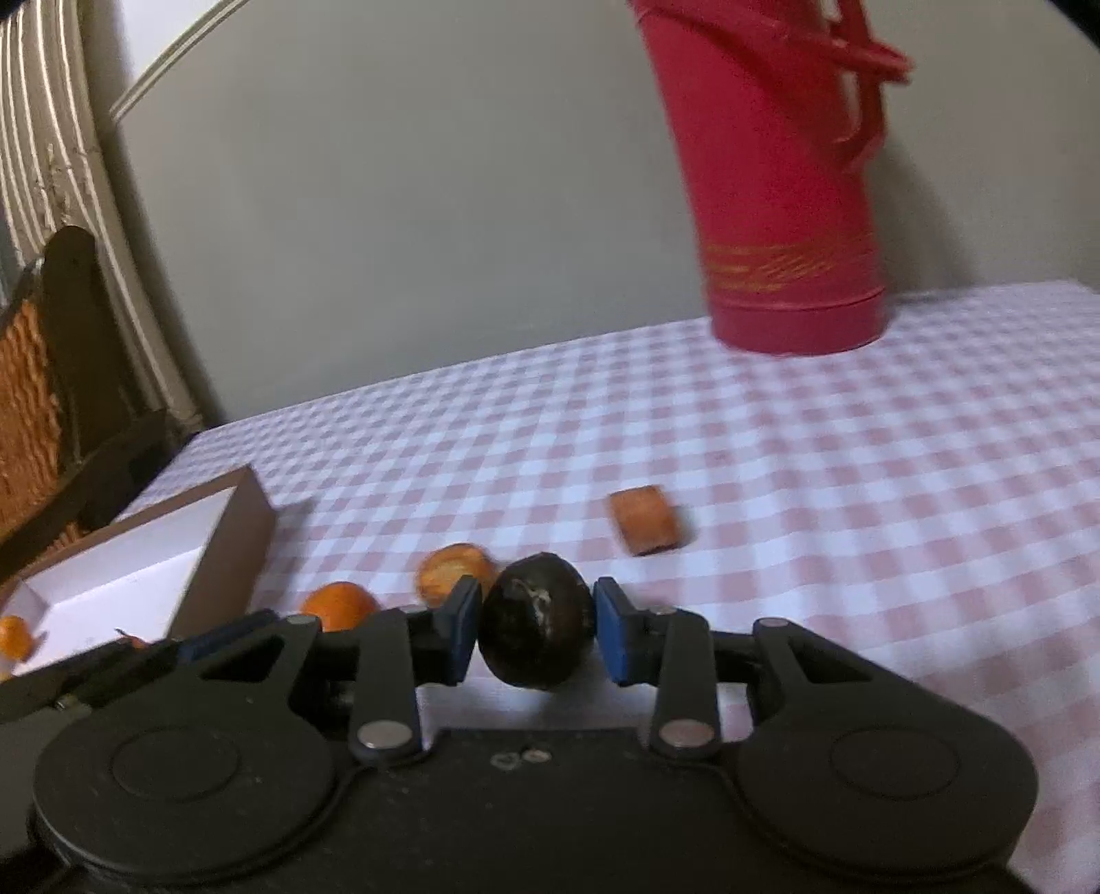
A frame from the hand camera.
1. open gripper how much for the dark round fruit located at 536,631 (cm)? Round it.
3 centimeters
2. From the box located at 173,569, how far is the dark round fruit located at 536,631 (cm)? Round it.
32 centimeters
